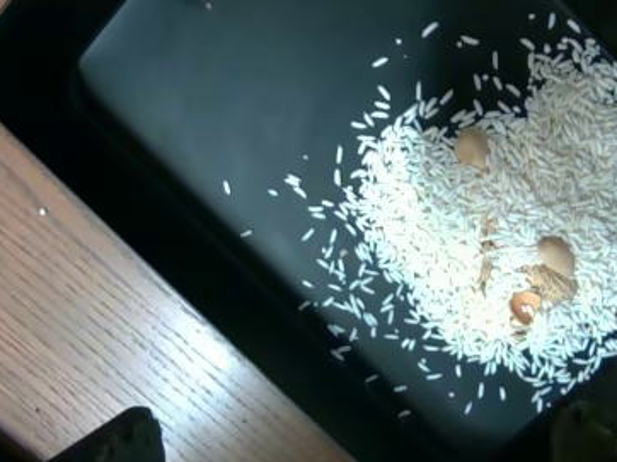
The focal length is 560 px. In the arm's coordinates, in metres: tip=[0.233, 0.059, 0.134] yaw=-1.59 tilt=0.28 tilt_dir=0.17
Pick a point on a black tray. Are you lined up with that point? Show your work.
Black tray: pixel (172, 92)
Spot straight below the gripper: (369, 258)
Gap right in the image ≈ -0.082 m
Gap up in the image ≈ 0.067 m
Image right, in the arm's axes = (cos(yaw), sin(yaw)) = (cos(-1.59), sin(-1.59)) = (-0.019, -1.000)
Image up, in the arm's axes = (-sin(yaw), cos(yaw)) = (1.000, -0.019)
Move = gap right * image right + gap up * image up = -0.082 * (-0.019, -1.000) + 0.067 * (1.000, -0.019) = (0.069, 0.081) m
Target = tip + move = (0.233, 0.059) + (0.069, 0.081) = (0.302, 0.140) m
Distance to move = sqrt(0.069^2 + 0.081^2) = 0.106 m
Lined up (within 0.02 m)? 0.106 >= 0.02, so no
